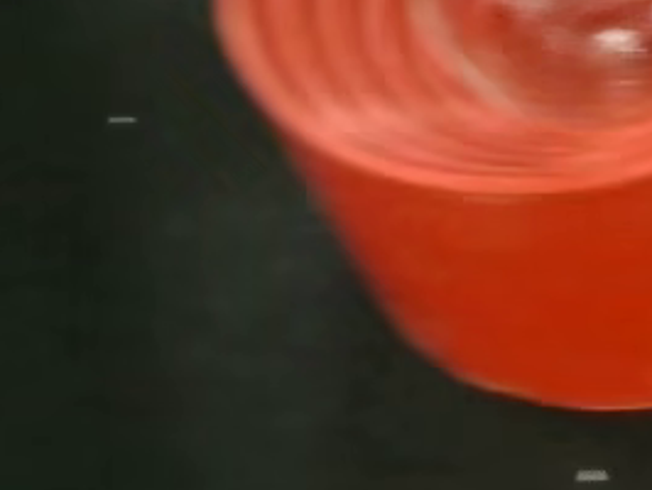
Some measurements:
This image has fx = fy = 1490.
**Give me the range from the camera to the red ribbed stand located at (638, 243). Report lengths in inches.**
6.3 in

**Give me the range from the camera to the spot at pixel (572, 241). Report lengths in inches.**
6.4 in

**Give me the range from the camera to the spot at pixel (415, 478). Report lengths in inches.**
7.7 in

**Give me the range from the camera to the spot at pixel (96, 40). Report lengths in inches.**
10.6 in

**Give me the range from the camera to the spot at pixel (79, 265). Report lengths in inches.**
9.4 in

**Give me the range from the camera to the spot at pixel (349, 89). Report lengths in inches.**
7.2 in

